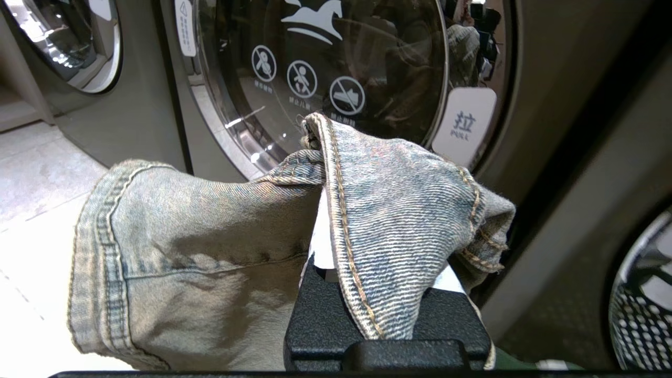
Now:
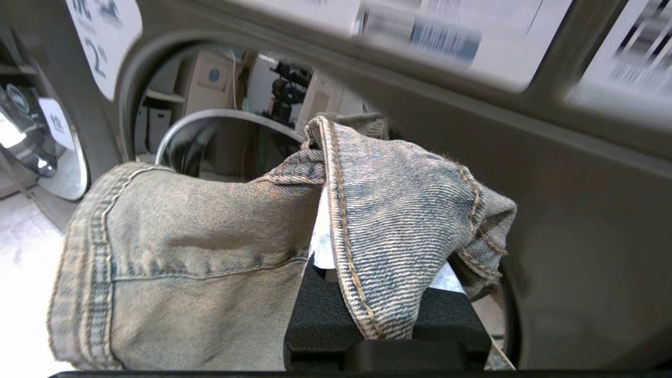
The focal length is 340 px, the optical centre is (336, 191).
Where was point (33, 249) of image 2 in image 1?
[57, 164]
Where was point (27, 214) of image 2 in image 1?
[50, 138]
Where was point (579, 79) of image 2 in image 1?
out of view
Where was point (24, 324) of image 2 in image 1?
[55, 219]
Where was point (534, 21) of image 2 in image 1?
out of view
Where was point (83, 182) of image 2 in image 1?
[114, 61]
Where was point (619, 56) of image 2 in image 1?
out of view
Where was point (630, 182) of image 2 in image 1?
out of view
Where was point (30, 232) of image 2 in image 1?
[52, 151]
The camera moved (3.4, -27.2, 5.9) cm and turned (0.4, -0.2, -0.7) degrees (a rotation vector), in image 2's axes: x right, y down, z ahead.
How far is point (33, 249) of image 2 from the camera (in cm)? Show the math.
In image 1: (57, 164)
Lens distortion: small
Without the rotation = (57, 164) rotated by (-0.4, 0.2, 0.7) degrees = (59, 163)
Shift in y = 163 - 249 = -86 px
Pixels from centre = 163 - 191 = -28 px
Depth = (focal length · move down - pixels from centre · move ahead) / shift = (340 · (-27.2) - (-28) · 5.9) / (-86) = (-9248 - (-165.2)) / (-86) = -9082.8 / (-86) = 105.6 cm
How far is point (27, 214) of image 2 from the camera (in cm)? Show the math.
In image 1: (50, 138)
Lens distortion: small
Without the rotation = (50, 138) rotated by (-0.4, 0.2, 0.7) degrees = (53, 137)
Shift in y = 137 - 214 = -77 px
Pixels from centre = 137 - 191 = -54 px
Depth = (focal length · move down - pixels from centre · move ahead) / shift = (340 · (-27.2) - (-54) · 5.9) / (-77) = (-9248 - (-318.6)) / (-77) = -8929.4 / (-77) = 116.0 cm
